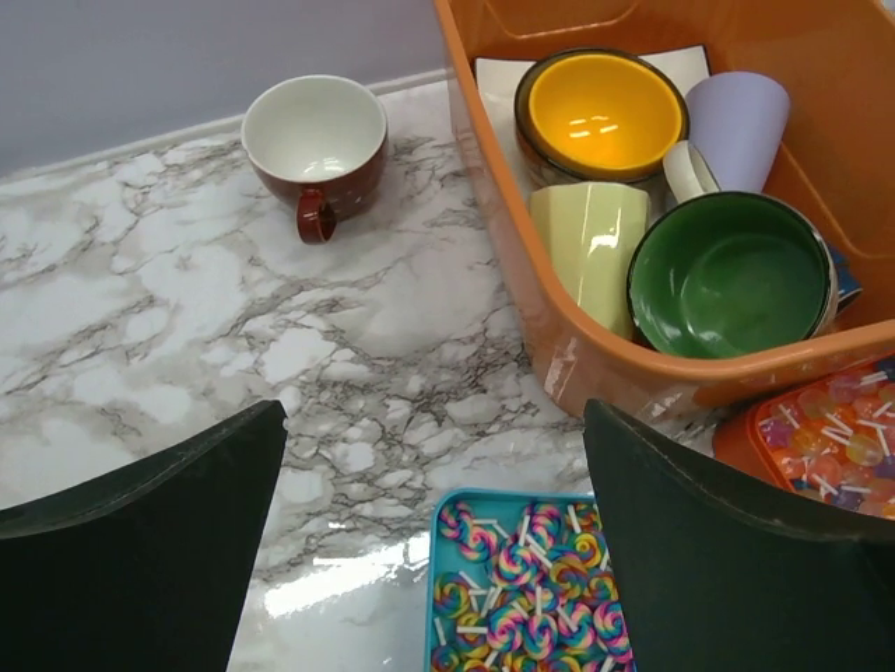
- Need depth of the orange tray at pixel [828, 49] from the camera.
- Roughly 0.382 meters
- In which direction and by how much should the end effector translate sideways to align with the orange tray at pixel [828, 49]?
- Right: 0.273 meters
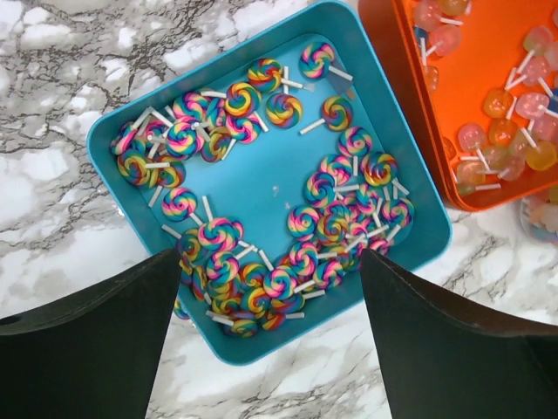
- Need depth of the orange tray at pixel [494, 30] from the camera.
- Roughly 0.270 meters
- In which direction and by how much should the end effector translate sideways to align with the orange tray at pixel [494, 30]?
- Right: 0.177 meters
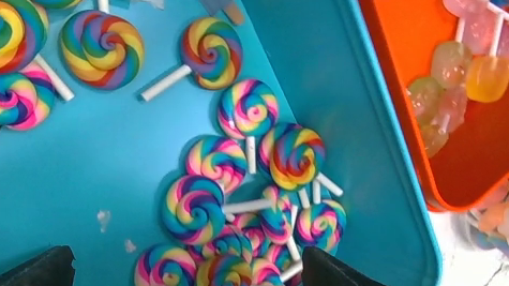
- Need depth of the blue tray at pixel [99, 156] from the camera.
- Roughly 0.153 meters
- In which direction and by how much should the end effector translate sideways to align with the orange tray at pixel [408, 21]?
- Right: 0.106 meters
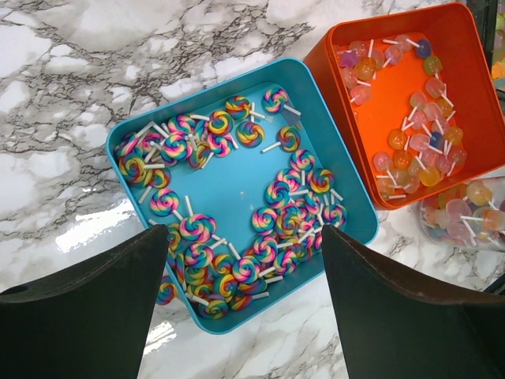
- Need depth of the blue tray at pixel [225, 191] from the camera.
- Roughly 0.302 meters
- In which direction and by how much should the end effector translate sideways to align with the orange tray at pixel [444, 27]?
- Right: 0.227 meters
